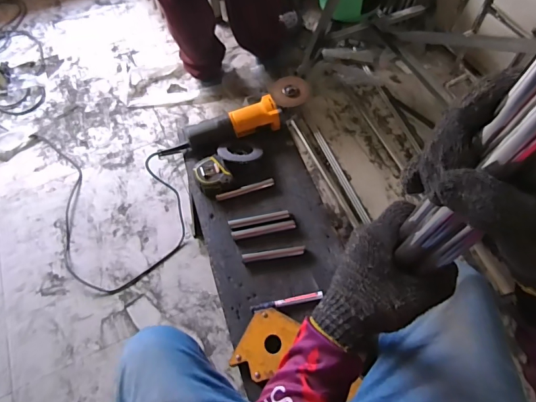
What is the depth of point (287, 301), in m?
0.68
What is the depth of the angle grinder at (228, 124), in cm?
86.5
